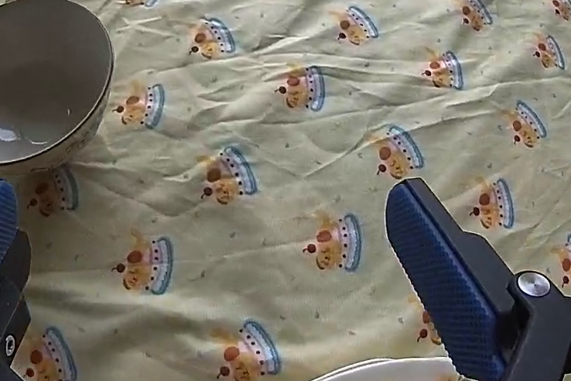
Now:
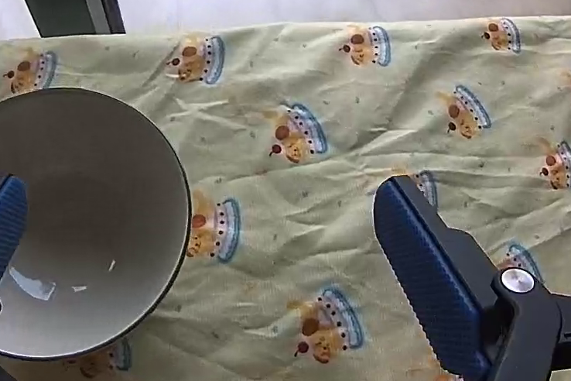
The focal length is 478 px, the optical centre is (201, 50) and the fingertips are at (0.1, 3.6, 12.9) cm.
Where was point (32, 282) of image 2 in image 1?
[2, 130]
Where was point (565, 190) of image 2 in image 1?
[448, 88]
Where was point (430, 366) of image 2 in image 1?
[315, 216]
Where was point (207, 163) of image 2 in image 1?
[143, 60]
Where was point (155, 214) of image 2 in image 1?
[90, 83]
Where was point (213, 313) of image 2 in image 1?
[139, 164]
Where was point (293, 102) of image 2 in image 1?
[210, 17]
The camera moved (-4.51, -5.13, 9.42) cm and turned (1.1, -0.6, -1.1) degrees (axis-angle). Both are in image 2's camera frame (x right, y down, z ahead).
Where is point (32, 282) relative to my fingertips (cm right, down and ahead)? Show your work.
Match in image 1: (2, 130)
Lens distortion: too large to triangulate
Depth: about 20.2 cm
Right of the camera: about -8.2 cm
Down from the camera: about 11.2 cm
Offset = (right, down, depth) - fingertips = (-8.2, 11.2, 20.2) - (0.1, 3.6, 12.9) = (-8.3, 7.6, 7.3) cm
Would closing now pinch that exact spot? no
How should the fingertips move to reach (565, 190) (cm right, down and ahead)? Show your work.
Match in image 1: (448, 88)
Lens distortion: too large to triangulate
Depth: about 23.4 cm
Right of the camera: about 23.8 cm
Down from the camera: about 9.1 cm
Offset = (right, down, depth) - fingertips = (23.8, 9.1, 23.4) - (0.1, 3.6, 12.9) = (23.7, 5.5, 10.5) cm
Would closing now pinch that exact spot? no
